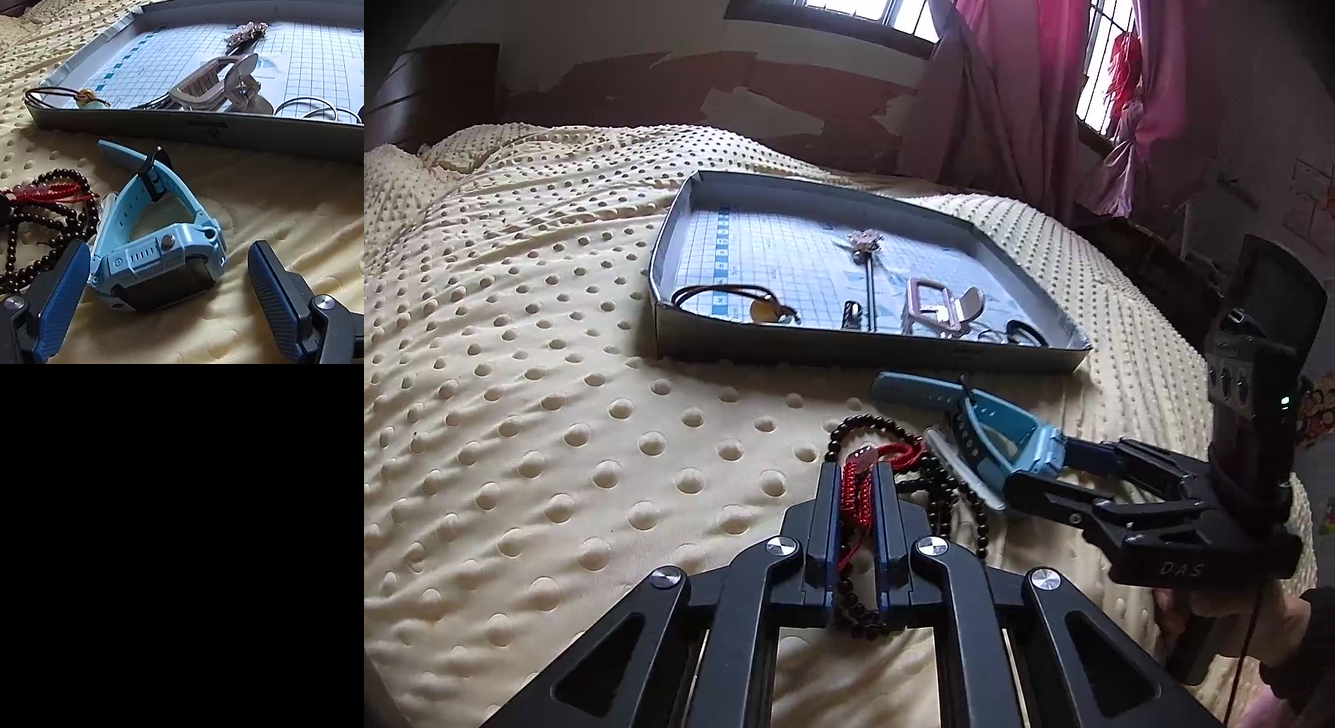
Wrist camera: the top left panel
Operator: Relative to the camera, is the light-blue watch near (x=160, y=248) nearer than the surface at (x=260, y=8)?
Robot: Yes.
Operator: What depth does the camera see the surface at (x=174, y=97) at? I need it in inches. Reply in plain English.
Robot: The estimated depth of the surface at (x=174, y=97) from the camera is 6.9 in.
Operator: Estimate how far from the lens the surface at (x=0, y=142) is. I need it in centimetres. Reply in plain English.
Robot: From the lens, the surface at (x=0, y=142) is about 22.4 cm away.
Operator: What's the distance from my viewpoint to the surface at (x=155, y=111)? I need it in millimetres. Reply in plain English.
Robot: The surface at (x=155, y=111) has a depth from the camera of 164 mm.
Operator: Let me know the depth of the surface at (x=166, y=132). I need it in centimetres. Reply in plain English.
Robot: The surface at (x=166, y=132) has a depth from the camera of 17.5 cm.
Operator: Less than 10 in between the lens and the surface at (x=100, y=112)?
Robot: Yes.
